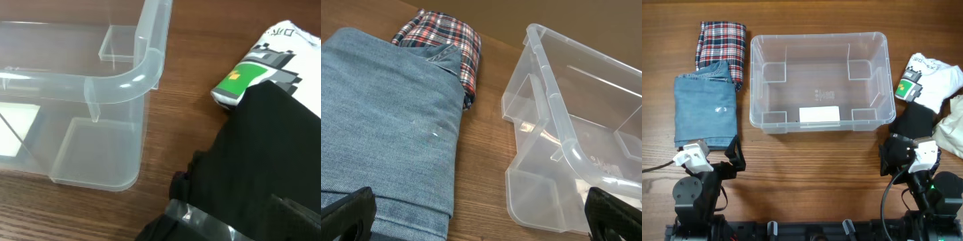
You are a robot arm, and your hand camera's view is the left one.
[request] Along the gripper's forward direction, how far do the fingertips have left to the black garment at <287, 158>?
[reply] 82 millimeters.
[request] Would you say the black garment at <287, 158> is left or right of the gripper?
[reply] Right.
